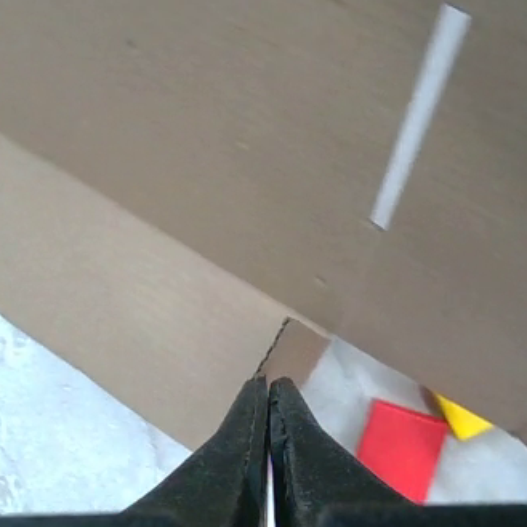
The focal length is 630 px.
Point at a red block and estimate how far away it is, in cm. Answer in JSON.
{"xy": [401, 442], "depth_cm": 22.6}
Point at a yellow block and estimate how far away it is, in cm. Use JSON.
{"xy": [465, 423], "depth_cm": 22.3}
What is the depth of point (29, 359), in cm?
24.9
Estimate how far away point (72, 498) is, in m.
0.247
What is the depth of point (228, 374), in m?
0.235
